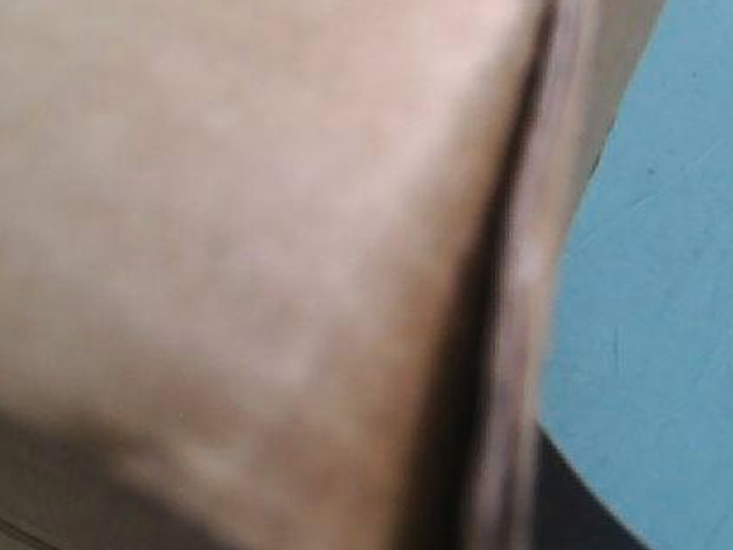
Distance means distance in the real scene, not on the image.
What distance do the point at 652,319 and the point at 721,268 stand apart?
0.026 metres

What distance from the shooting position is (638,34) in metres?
0.267

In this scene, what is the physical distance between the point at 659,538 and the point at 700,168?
10.5 cm

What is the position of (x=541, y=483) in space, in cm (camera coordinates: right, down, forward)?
(1.8, 2.2, 9.3)

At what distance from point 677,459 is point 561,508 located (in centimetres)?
14.8

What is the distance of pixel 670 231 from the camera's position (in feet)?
0.794

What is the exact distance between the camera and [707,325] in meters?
0.232

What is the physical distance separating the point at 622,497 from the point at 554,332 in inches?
1.74

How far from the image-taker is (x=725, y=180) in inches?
9.76

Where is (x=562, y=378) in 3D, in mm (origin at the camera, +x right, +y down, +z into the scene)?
(51, 27, 227)

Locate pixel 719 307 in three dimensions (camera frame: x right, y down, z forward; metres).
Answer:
(0.096, 0.009, 0.233)

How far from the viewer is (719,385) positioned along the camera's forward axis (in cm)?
22.6

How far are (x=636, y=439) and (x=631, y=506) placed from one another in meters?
0.016

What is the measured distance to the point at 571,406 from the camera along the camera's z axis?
225 millimetres

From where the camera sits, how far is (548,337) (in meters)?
0.229

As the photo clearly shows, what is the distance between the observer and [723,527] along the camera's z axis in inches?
8.39

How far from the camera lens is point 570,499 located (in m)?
0.087
